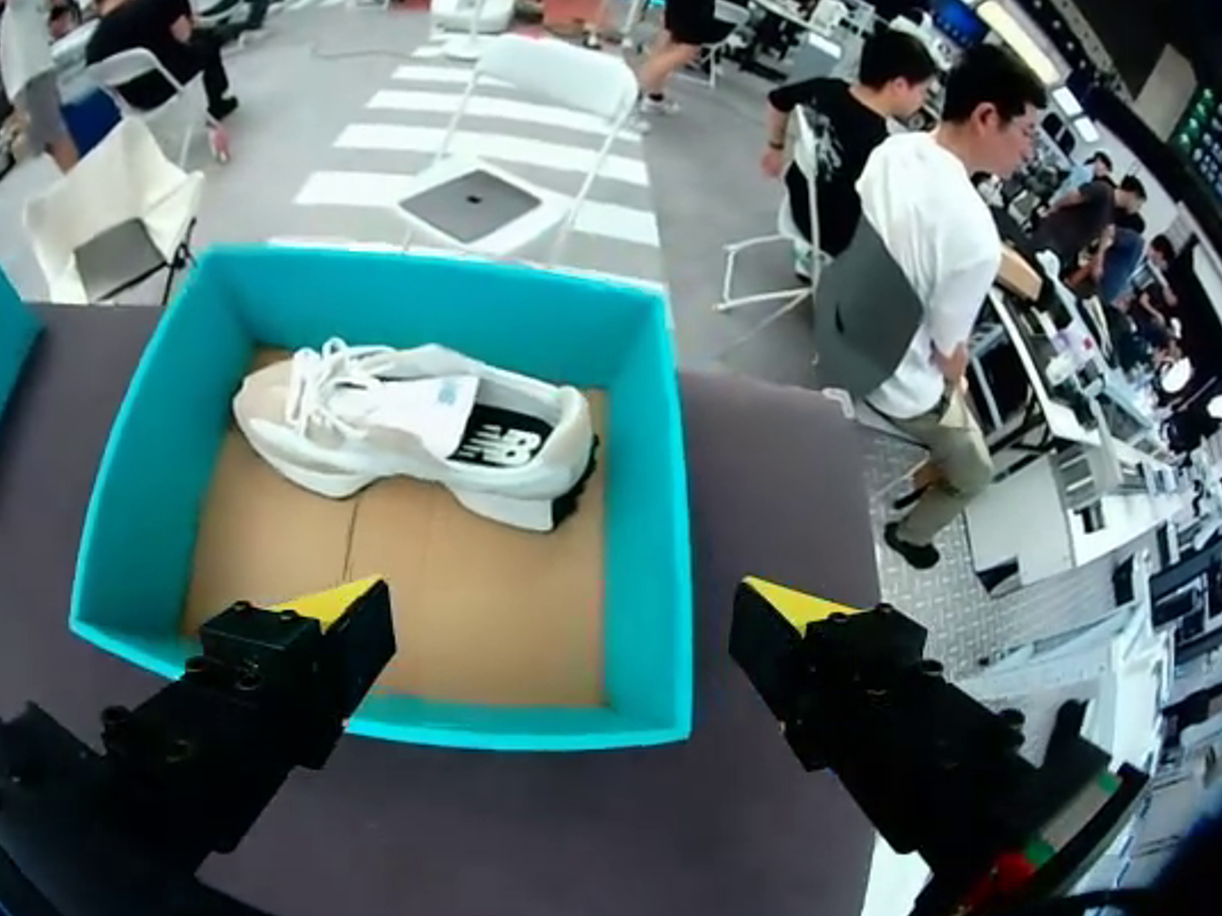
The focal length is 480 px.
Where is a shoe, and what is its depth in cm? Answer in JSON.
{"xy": [416, 430], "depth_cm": 29.3}
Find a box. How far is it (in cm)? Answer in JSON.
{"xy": [652, 533], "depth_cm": 29.8}
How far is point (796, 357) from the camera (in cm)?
167.6
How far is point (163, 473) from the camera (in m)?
0.264
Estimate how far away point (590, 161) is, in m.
2.035
